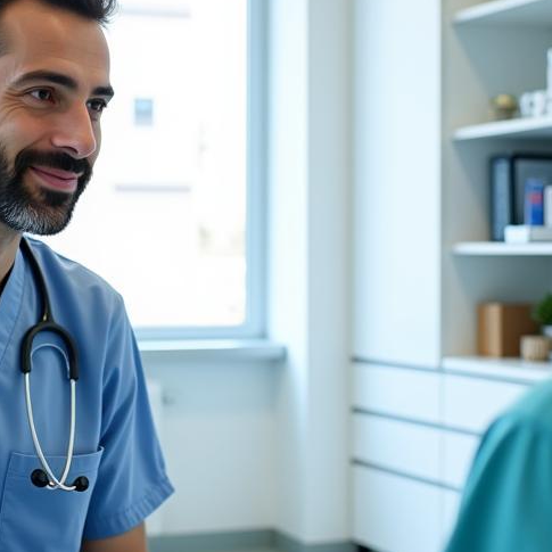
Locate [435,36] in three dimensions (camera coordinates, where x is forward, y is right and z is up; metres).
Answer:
(4.14, 0.52, 0.77)

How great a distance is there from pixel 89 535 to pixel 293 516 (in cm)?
311

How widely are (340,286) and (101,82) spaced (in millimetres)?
3110

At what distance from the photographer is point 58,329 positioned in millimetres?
1556

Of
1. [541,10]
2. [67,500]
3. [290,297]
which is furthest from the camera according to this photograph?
[290,297]

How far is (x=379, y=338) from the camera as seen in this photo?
4495 mm

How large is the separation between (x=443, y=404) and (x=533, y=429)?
136 inches

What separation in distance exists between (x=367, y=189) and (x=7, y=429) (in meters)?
3.20

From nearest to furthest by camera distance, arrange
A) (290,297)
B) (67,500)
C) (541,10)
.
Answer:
1. (67,500)
2. (541,10)
3. (290,297)

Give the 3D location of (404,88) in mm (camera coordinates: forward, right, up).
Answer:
(4317, 434, 635)

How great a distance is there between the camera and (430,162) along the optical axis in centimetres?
417

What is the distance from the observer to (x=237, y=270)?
5.00 metres

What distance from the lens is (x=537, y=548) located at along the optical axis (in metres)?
0.70

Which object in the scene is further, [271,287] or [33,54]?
[271,287]

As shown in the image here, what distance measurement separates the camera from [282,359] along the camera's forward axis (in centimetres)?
479

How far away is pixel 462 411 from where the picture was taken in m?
4.02

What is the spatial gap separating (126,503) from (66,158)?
0.44m

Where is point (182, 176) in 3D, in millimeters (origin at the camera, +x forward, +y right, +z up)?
(4935, -363, 385)

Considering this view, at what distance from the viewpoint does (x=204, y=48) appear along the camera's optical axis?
495 cm

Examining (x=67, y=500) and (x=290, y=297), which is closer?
(x=67, y=500)

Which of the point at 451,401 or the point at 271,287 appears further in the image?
the point at 271,287

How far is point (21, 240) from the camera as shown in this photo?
1638mm

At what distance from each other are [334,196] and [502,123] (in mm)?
890
